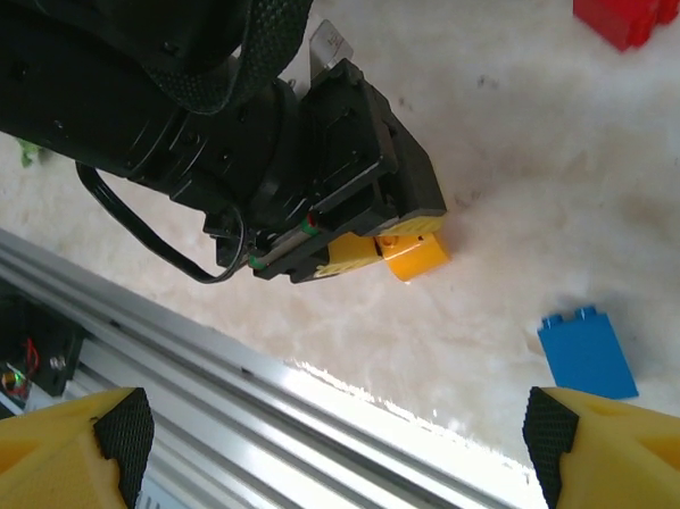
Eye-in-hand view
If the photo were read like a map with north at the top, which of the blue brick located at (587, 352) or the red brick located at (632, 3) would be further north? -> The red brick
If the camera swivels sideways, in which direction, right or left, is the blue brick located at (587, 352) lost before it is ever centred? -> Left
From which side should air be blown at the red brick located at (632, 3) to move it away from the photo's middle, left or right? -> Left
